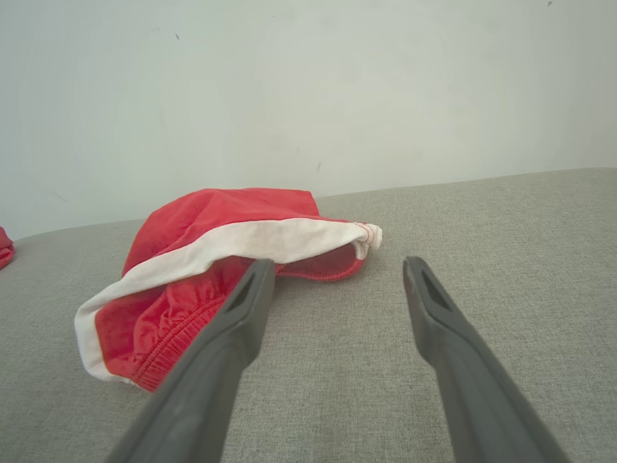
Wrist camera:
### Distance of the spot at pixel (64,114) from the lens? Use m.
In this image, the depth of the spot at pixel (64,114) is roughly 0.690m.

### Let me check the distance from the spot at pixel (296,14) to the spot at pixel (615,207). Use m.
Going straight from the spot at pixel (296,14) to the spot at pixel (615,207) covers 0.514m.

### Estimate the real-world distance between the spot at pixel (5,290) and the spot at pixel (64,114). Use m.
The straight-line distance between the spot at pixel (5,290) and the spot at pixel (64,114) is 0.427m.

